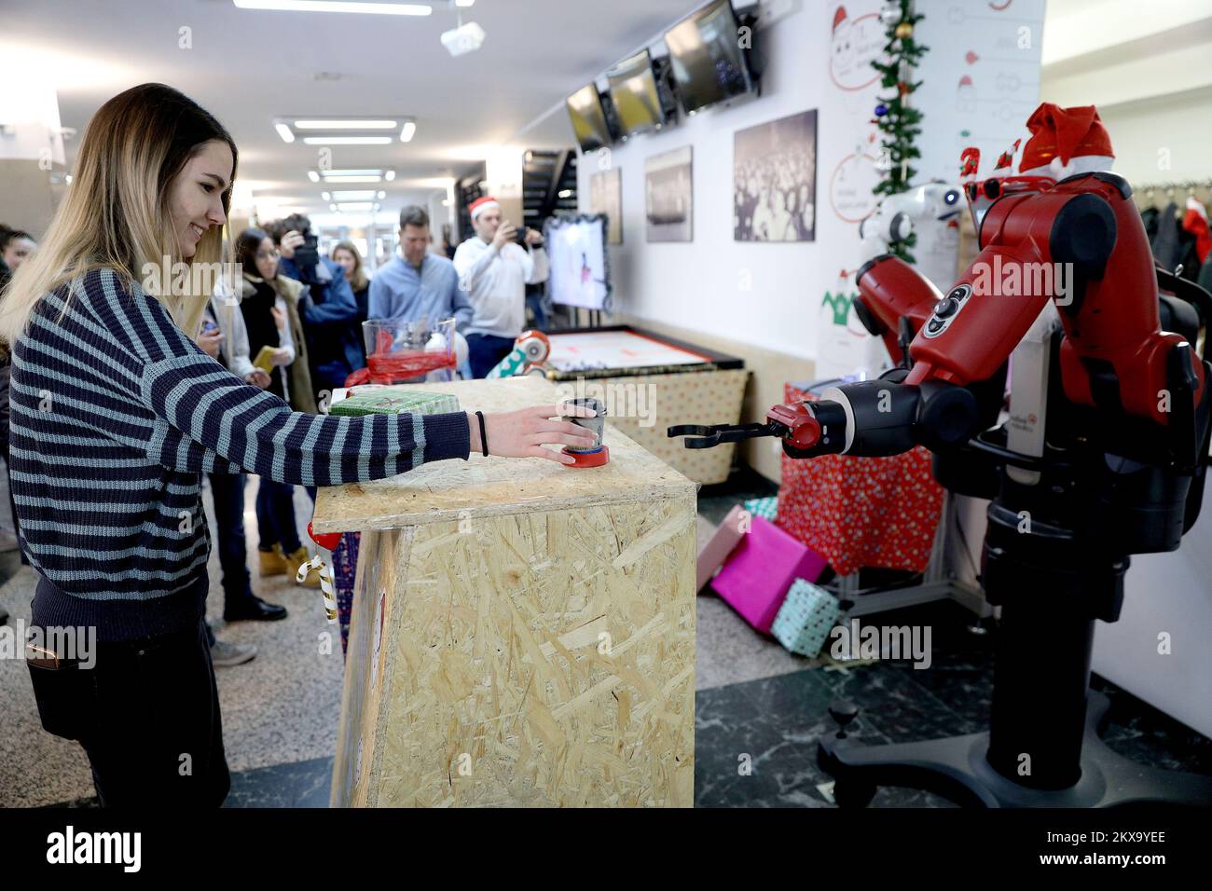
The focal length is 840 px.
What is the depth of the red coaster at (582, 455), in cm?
133.6
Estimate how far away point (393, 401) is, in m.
1.484
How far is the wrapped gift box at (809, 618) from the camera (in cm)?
298.4
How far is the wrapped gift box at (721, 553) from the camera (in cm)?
347.9
